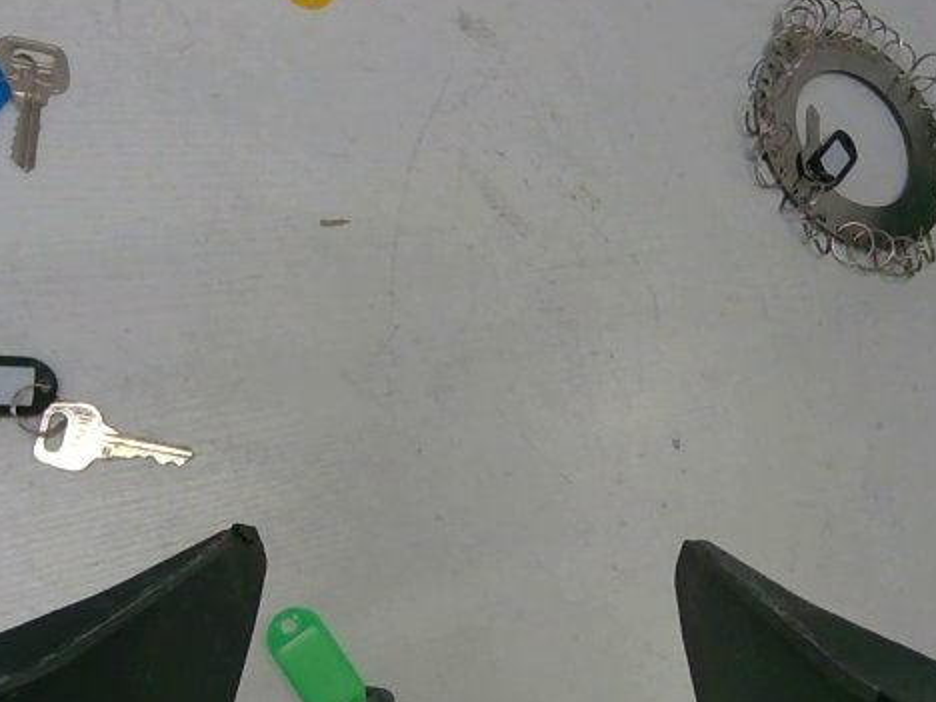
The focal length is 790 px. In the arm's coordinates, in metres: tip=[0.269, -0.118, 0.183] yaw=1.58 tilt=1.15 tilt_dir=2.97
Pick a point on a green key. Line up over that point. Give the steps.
Green key: pixel (303, 645)
Spot straight below the gripper: (321, 598)
Error right in the picture: about -0.006 m
Error up in the picture: about -0.018 m
Picture right, in the arm's axes = (cos(yaw), sin(yaw)) = (cos(1.58), sin(1.58)) = (-0.009, 1.000)
Picture up, in the arm's axes = (-sin(yaw), cos(yaw)) = (-1.000, -0.009)
Move = error right * picture right + error up * picture up = -0.006 * (-0.009, 1.000) + (-0.018) * (-1.000, -0.009) = (0.018, -0.006) m
Target = tip + move = (0.269, -0.118) + (0.018, -0.006) = (0.287, -0.124) m
Length of the move = sqrt(0.018^2 + (-0.006)^2) = 0.019 m
Lined up before moving (within 0.02 m)? 0.019 < 0.02, so yes
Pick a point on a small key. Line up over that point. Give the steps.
Small key: pixel (89, 439)
Spot straight below the gripper: (321, 598)
Error right in the picture: about -0.087 m
Error up in the picture: about 0.055 m
Picture right, in the arm's axes = (cos(yaw), sin(yaw)) = (cos(1.58), sin(1.58)) = (-0.009, 1.000)
Picture up, in the arm's axes = (-sin(yaw), cos(yaw)) = (-1.000, -0.009)
Move = error right * picture right + error up * picture up = -0.087 * (-0.009, 1.000) + 0.055 * (-1.000, -0.009) = (-0.054, -0.087) m
Target = tip + move = (0.269, -0.118) + (-0.054, -0.087) = (0.215, -0.205) m
Length of the move = sqrt((-0.054)^2 + (-0.087)^2) = 0.102 m
Lined up before moving (within 0.02 m)? 0.102 >= 0.02, so no
